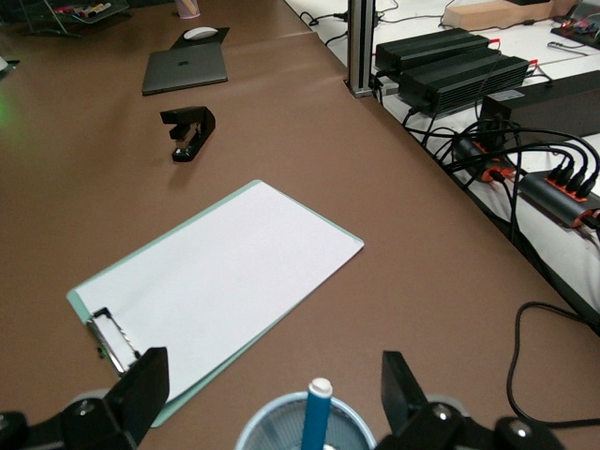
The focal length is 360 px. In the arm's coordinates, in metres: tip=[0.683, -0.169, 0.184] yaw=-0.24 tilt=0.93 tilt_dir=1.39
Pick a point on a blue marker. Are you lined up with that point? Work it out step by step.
Blue marker: at (316, 412)
Spot straight below the gripper: (297, 428)
Gap right in the image ≈ 0.014 m
Gap up in the image ≈ 0.003 m
Image right, in the arm's axes = (cos(yaw), sin(yaw)) = (cos(-0.24), sin(-0.24)) = (0.971, -0.238)
Image up, in the arm's axes = (-sin(yaw), cos(yaw)) = (0.238, 0.971)
Move = gap right · image right + gap up · image up = 0.014 · (0.971, -0.238) + 0.003 · (0.238, 0.971) = (0.014, 0.000) m
Goal = tip + move = (0.683, -0.169) + (0.014, 0.000) = (0.697, -0.169) m
Length of the move = √(0.014² + 0.000²) = 0.014 m
Lined up (within 0.02 m)? 0.014 < 0.02, so yes
